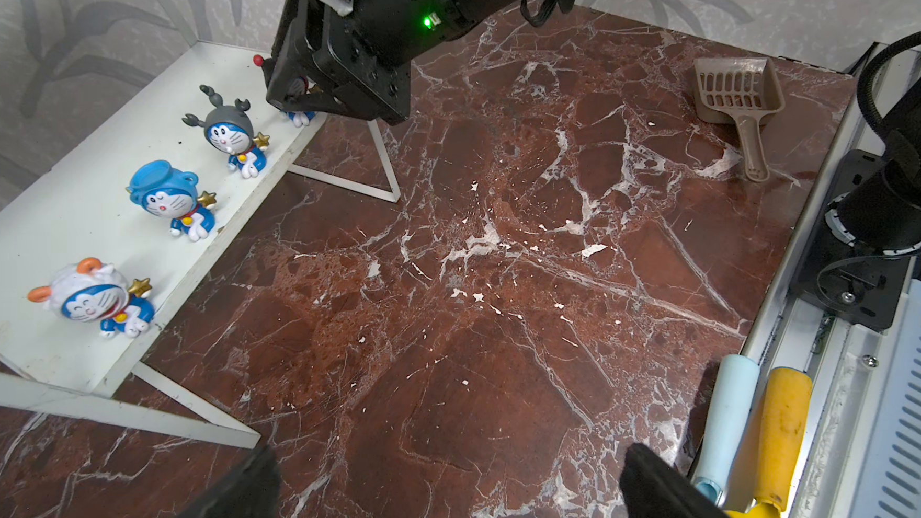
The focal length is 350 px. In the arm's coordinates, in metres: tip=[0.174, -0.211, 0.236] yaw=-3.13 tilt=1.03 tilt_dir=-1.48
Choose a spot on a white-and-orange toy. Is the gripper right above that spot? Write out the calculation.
White-and-orange toy: pixel (92, 300)
Where the gripper would land: (482, 490)
Offset right in the image ~ -0.186 m
Offset up in the image ~ 0.075 m
Image right, in the arm's axes = (cos(yaw), sin(yaw)) = (cos(-3.13), sin(-3.13)) = (-1.000, -0.012)
Image up, in the arm's axes = (-sin(yaw), cos(yaw)) = (0.012, -1.000)
Move = offset right * image right + offset up * image up = -0.186 * (-1.000, -0.012) + 0.075 * (0.012, -1.000) = (0.187, -0.073) m
New position = tip + move = (0.174, -0.211) + (0.187, -0.073) = (0.361, -0.284) m
Length of the move = sqrt(0.187**2 + (-0.073)**2) = 0.201 m
Lined up (within 0.02 m)? 0.201 >= 0.02, so no
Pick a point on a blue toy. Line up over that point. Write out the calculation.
Blue toy: pixel (173, 202)
Where the gripper would land: (482, 490)
Offset right in the image ~ -0.168 m
Offset up in the image ~ 0.135 m
Image right, in the arm's axes = (cos(yaw), sin(yaw)) = (cos(-3.13), sin(-3.13)) = (-1.000, -0.012)
Image up, in the arm's axes = (-sin(yaw), cos(yaw)) = (0.012, -1.000)
Move = offset right * image right + offset up * image up = -0.168 * (-1.000, -0.012) + 0.135 * (0.012, -1.000) = (0.170, -0.133) m
New position = tip + move = (0.174, -0.211) + (0.170, -0.133) = (0.344, -0.344) m
Length of the move = sqrt(0.170**2 + (-0.133)**2) = 0.216 m
Lined up already (within 0.02 m)? 0.216 >= 0.02, so no
